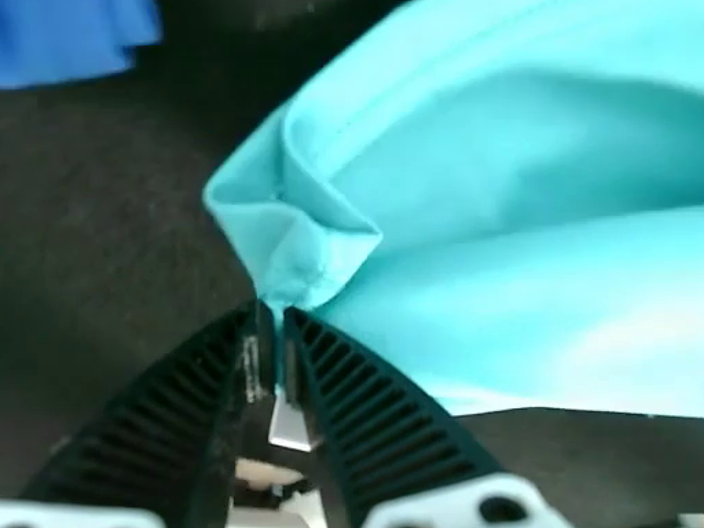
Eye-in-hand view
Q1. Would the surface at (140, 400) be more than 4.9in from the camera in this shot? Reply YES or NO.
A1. NO.

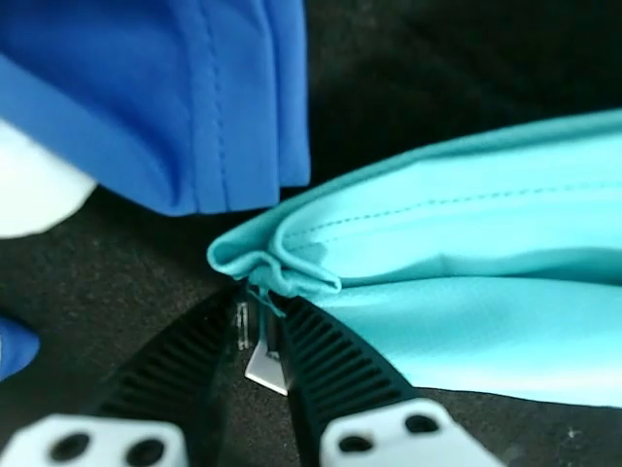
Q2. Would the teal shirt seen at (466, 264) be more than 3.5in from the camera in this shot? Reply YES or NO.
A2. YES.

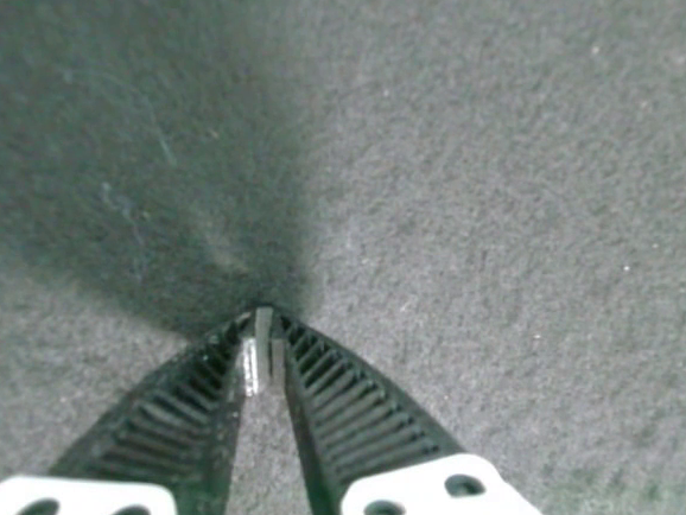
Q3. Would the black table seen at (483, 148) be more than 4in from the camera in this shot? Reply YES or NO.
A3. YES.

